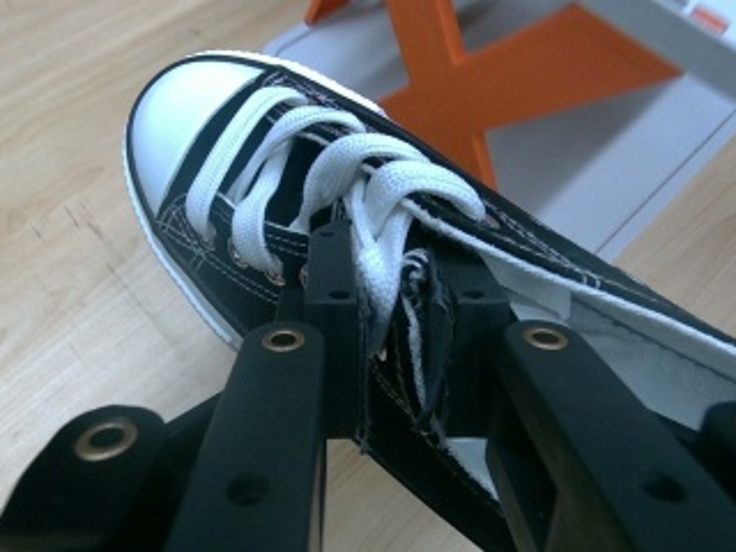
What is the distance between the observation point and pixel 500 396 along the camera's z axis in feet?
0.267

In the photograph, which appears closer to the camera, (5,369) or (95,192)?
(5,369)

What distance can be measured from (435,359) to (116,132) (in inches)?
12.06

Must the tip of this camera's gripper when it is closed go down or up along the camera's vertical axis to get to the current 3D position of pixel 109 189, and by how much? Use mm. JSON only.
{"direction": "up", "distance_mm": 48}

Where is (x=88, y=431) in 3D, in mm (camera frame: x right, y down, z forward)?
(-35, 19, 60)

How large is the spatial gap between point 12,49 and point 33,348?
228mm

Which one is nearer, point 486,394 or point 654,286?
point 486,394

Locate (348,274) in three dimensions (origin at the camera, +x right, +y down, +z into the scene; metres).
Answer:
(-0.004, 0.000, 0.092)

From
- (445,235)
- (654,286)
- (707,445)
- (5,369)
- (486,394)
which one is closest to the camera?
(707,445)

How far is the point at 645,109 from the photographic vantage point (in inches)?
13.61

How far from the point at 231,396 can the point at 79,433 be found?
0.019 m

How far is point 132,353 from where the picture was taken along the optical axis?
260 millimetres

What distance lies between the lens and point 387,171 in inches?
4.44

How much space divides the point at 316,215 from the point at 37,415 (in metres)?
0.208

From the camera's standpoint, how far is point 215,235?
0.468 feet

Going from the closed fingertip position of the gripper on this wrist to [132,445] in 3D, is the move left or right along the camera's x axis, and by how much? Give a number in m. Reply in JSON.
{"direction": "left", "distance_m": 0.029}

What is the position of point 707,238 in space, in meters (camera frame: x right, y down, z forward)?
(0.210, -0.024, 0.315)

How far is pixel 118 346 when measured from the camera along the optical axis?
0.261m

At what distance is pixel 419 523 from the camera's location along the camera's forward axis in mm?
237

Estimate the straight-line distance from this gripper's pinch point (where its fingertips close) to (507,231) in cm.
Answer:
3.0

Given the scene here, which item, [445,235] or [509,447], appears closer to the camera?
[509,447]

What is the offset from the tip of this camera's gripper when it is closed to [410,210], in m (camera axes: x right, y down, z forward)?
(0.008, -0.010, 0.002)

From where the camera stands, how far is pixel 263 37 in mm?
359

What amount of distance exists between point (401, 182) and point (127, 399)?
0.210m

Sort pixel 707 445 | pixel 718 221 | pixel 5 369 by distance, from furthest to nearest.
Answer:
pixel 718 221, pixel 5 369, pixel 707 445

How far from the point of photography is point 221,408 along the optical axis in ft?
0.205

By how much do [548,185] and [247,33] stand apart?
9.40 inches
